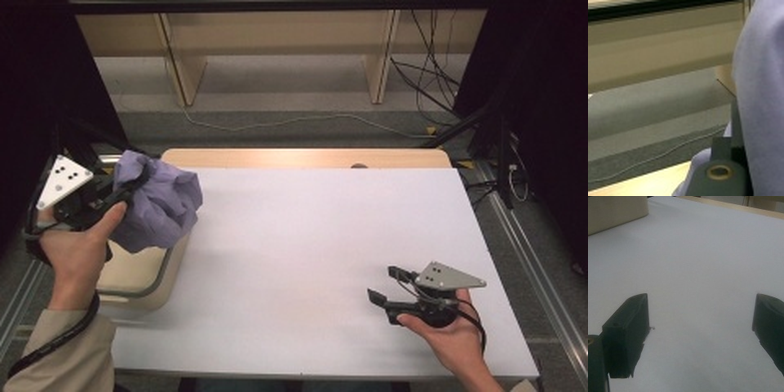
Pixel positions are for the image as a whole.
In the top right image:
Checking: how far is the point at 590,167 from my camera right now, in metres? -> 1.72
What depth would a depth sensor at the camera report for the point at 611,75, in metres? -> 1.68
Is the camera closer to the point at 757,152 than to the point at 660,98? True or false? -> true
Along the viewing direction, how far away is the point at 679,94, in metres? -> 2.32
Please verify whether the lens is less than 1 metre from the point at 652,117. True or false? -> false
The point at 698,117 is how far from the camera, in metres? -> 2.01
